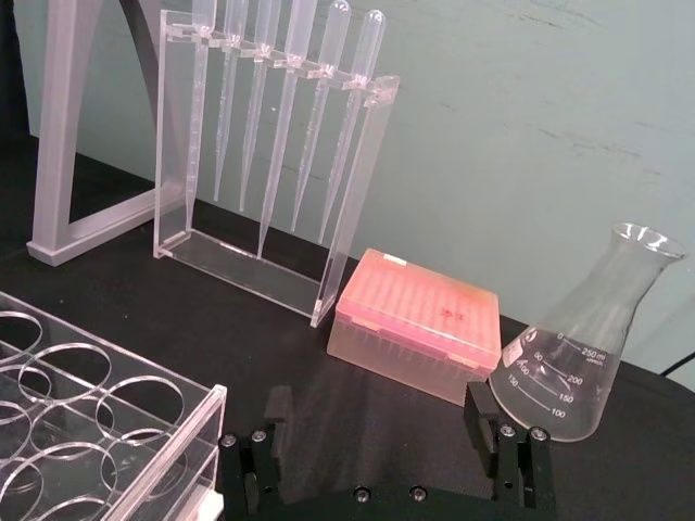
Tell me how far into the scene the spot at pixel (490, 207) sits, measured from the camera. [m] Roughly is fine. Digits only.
0.69

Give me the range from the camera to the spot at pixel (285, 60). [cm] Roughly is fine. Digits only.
27

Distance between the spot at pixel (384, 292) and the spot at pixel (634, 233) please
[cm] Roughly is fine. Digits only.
16

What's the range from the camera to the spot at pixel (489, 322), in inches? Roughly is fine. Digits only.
12

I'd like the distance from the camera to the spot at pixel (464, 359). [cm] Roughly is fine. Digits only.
29

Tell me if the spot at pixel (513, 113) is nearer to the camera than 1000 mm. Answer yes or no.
Yes.

